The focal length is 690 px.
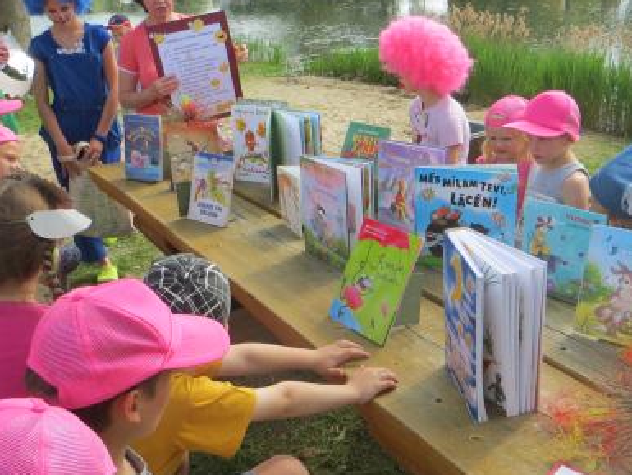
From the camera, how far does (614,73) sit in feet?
24.2

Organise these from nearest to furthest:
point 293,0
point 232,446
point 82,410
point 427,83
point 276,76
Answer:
point 82,410 < point 232,446 < point 427,83 < point 276,76 < point 293,0

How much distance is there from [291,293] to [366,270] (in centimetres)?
36

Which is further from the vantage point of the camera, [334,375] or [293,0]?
[293,0]

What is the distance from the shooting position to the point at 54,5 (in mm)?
3669

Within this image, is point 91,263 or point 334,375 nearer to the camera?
point 334,375

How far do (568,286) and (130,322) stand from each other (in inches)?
47.6

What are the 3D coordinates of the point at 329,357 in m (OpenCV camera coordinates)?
(0.03, 0.30, 1.76)

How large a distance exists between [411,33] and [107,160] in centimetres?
197

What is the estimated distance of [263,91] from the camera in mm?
10247

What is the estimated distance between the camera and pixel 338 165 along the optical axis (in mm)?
2125

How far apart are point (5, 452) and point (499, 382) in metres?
0.93

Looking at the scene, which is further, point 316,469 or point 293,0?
point 293,0

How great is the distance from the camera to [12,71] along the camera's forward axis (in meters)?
3.85

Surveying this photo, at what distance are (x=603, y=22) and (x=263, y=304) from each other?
15872 millimetres

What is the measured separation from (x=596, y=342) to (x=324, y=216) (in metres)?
0.91

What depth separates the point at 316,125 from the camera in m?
2.74

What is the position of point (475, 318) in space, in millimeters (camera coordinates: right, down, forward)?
(321, 161, 1390)

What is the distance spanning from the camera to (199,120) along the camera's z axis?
3.48m

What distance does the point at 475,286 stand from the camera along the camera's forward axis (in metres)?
1.37

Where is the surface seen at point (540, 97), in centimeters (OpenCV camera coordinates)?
(86, -53, 262)

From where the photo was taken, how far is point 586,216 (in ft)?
6.02

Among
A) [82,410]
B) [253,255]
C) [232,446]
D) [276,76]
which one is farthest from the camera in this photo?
[276,76]
